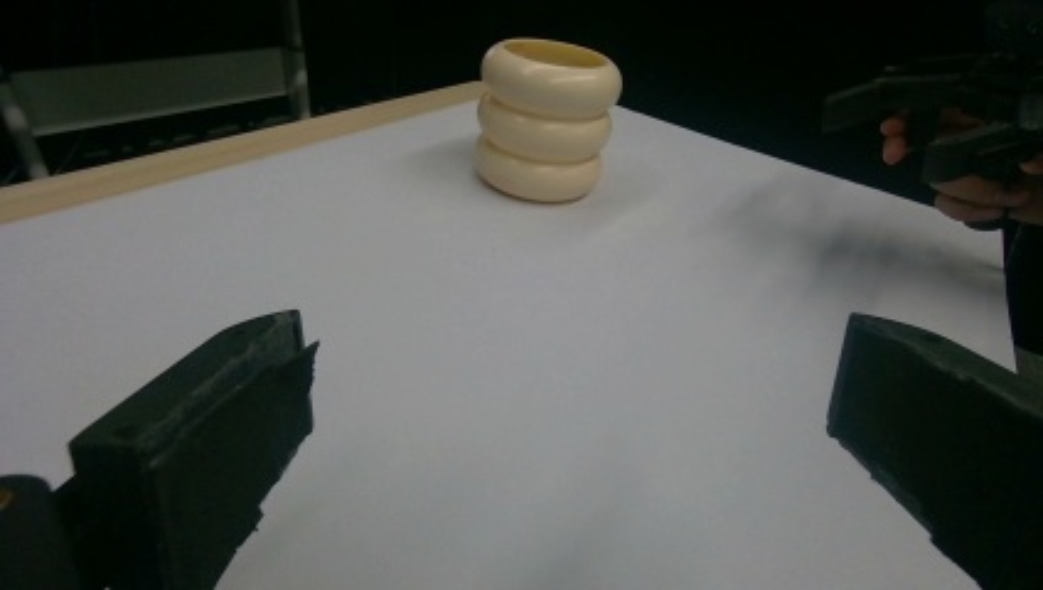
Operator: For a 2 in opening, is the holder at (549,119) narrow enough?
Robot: Nope
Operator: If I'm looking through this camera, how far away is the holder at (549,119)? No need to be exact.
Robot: It's 36 cm away.
